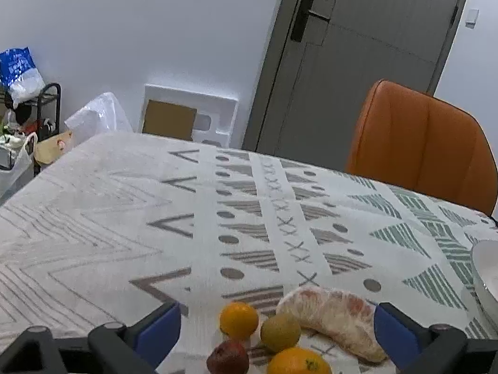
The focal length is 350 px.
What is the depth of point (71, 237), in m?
0.25
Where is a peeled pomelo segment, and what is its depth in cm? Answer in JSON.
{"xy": [333, 320], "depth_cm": 24.6}
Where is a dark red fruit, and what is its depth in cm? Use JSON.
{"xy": [228, 360], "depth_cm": 18.7}
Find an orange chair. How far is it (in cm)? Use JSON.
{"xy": [421, 145], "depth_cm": 81.2}
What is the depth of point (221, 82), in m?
1.55
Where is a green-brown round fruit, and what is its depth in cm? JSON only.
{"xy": [280, 330], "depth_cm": 21.5}
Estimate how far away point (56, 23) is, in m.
1.26
